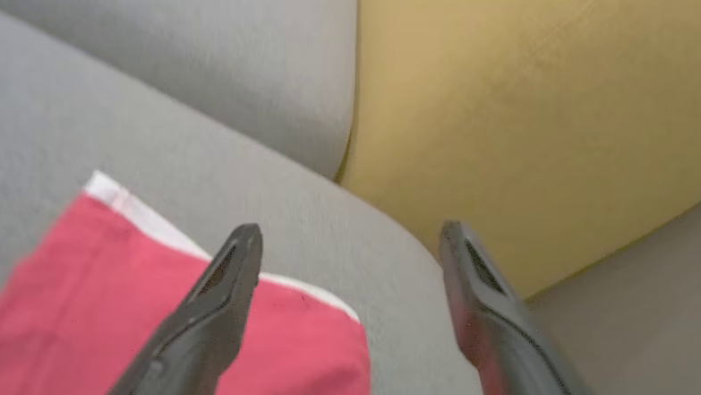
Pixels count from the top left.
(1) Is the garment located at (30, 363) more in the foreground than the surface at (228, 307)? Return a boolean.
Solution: false
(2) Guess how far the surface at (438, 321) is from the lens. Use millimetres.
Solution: roughly 368 millimetres
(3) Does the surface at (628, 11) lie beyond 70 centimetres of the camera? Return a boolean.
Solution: false
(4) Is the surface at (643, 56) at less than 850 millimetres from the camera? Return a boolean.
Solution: true
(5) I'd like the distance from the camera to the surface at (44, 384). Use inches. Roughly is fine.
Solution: roughly 6 inches
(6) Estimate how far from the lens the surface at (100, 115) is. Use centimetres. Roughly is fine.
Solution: roughly 27 centimetres
